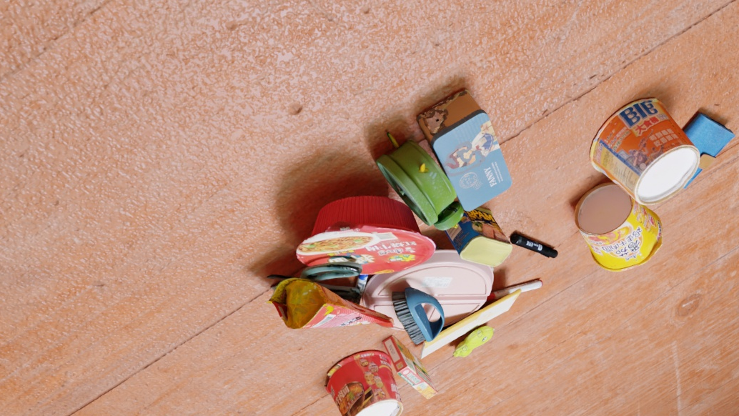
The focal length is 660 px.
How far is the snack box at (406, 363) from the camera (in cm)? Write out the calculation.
Opposite edges: (383, 340), (435, 393)
True span across the view: about 14.6 cm
Apparent span = sqrt((435 - 383)^2 + (393 - 340)^2) = 74 px
Distance from the camera = focal length * true span / apparent span = 660 * 14.6 / 74 = 130.2 cm
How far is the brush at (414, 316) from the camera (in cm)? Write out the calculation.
Opposite edges: (405, 288), (435, 337)
True span across the view: about 9.6 cm
Apparent span = sqrt((435 - 405)^2 + (337 - 288)^2) = 57 px
Distance from the camera = focal length * true span / apparent span = 660 * 9.6 / 57 = 111.2 cm
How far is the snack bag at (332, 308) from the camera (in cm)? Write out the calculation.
Opposite edges: (282, 319), (390, 318)
True span across the view: about 16.7 cm
Apparent span = sqrt((390 - 282)^2 + (319 - 318)^2) = 108 px
Distance from the camera = focal length * true span / apparent span = 660 * 16.7 / 108 = 102.1 cm
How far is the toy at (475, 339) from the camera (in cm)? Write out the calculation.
Opposite edges: (453, 355), (492, 327)
True span across the view: about 9.8 cm
Apparent span = sqrt((492 - 453)^2 + (355 - 327)^2) = 48 px
Distance from the camera = focal length * true span / apparent span = 660 * 9.8 / 48 = 134.8 cm
